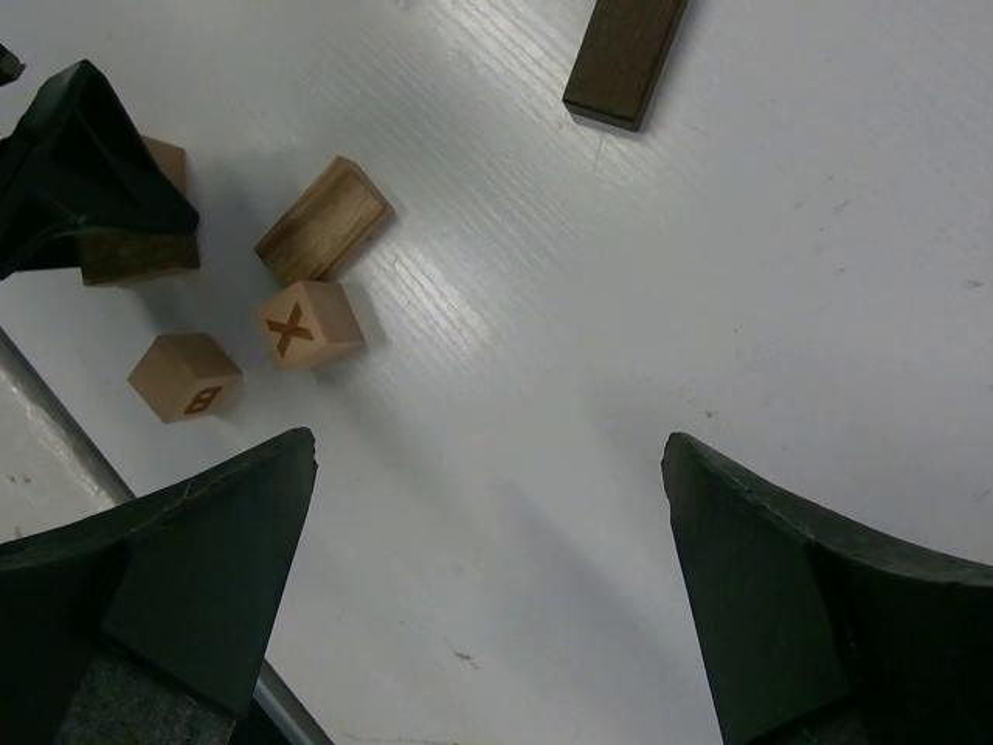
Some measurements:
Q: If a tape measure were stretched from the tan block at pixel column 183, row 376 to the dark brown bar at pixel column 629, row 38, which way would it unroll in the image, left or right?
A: right
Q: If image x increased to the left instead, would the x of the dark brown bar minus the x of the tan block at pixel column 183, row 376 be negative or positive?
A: negative
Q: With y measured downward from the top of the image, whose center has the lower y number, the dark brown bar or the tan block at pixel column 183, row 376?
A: the dark brown bar
